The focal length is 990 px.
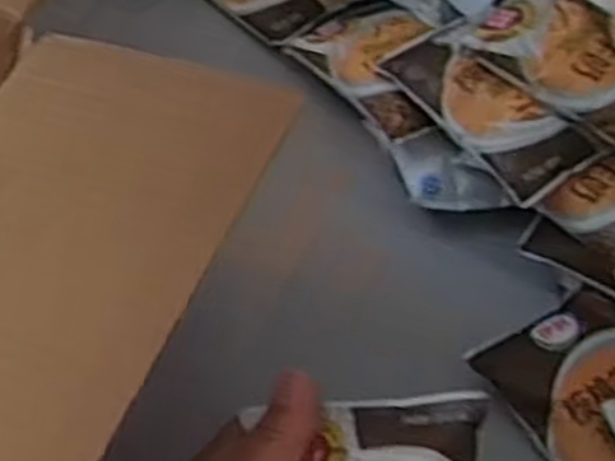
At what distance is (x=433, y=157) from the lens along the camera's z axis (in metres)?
0.583

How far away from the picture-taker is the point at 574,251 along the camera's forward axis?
21.28 inches

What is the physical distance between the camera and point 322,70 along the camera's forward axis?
622 millimetres

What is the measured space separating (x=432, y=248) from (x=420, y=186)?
39mm

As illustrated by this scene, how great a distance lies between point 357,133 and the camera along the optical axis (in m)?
0.624

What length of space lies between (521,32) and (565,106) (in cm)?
4.7

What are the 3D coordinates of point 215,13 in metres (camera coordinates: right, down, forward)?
(-0.063, -0.147, 0.670)

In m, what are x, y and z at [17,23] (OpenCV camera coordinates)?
(-0.141, -0.101, 0.470)

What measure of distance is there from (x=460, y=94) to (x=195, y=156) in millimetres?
220

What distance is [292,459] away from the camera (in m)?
0.371

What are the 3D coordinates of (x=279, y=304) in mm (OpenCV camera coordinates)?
(-19, 48, 631)

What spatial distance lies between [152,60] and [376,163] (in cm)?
19.5

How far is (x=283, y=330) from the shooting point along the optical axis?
0.624 meters

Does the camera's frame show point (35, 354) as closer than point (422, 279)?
Yes

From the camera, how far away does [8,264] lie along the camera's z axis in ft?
1.225

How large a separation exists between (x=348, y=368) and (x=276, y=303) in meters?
0.077

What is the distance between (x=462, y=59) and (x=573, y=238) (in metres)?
0.116

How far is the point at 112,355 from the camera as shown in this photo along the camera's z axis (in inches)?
13.33

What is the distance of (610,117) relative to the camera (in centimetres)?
52.7
